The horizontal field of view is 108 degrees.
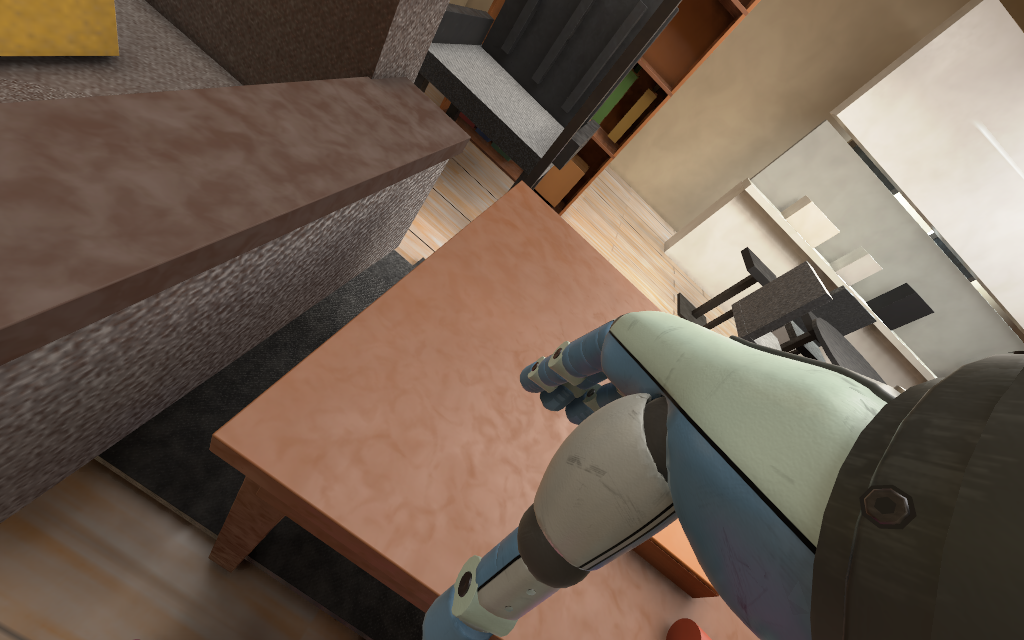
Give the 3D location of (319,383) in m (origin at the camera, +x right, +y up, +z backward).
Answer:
(-0.193, -0.064, -0.374)

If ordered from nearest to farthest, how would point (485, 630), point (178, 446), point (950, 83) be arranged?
point (485, 630) → point (178, 446) → point (950, 83)

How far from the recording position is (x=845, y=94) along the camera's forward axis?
3.505 metres

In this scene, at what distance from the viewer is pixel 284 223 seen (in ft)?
1.686

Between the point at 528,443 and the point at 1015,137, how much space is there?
4487mm

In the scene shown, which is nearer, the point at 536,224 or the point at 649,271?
the point at 536,224

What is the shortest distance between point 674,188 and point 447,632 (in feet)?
16.489

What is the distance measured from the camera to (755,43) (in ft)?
11.553

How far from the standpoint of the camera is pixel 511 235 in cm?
74.5

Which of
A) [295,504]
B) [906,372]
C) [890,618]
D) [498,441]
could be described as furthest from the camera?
[906,372]

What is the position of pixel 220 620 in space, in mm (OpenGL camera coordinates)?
(-614, -633, -786)

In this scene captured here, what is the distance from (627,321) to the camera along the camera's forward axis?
10.8cm

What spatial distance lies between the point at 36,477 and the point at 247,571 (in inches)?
19.89

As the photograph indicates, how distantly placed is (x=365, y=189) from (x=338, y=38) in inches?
16.15

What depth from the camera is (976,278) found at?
10.841 ft

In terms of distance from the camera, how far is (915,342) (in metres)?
3.708

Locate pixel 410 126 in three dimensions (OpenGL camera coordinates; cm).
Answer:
(-21.9, 41.7, -80.5)

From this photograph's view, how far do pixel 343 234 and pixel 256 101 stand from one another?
25.6cm

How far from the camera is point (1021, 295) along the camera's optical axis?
3.178m

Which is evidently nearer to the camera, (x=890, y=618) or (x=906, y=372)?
(x=890, y=618)

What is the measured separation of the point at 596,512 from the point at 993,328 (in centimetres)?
553.4

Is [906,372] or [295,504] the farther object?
[906,372]

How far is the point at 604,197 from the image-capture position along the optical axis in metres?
3.782
